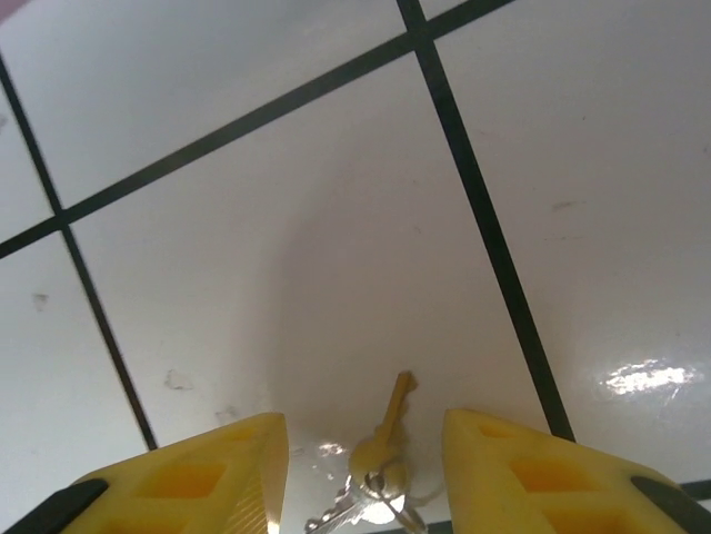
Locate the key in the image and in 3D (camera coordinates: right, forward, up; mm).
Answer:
[391,417], at (8, 97, -32)

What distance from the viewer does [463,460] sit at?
7.7 cm

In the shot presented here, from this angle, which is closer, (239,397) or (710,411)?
(710,411)

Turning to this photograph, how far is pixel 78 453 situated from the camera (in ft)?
0.409

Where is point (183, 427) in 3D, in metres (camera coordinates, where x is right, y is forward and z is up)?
(-0.044, 0.113, -0.040)

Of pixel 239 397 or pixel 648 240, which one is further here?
pixel 239 397

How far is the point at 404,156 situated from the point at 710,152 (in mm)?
53

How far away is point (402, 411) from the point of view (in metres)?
0.096

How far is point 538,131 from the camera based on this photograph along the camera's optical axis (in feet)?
0.266

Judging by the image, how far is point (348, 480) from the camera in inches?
4.02

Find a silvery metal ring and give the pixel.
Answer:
(372, 495)

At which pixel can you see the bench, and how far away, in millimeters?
(278, 223), 98 millimeters

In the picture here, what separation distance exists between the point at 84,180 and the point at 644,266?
0.127m

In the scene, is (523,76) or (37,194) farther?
(37,194)

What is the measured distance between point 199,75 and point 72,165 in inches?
1.68

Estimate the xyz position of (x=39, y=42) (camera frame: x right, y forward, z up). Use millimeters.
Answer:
(-78, 108, 57)

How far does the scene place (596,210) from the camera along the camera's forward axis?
8.0cm

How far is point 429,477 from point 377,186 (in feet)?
0.212

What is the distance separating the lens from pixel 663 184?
77 millimetres

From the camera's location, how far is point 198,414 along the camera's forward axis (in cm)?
11.1
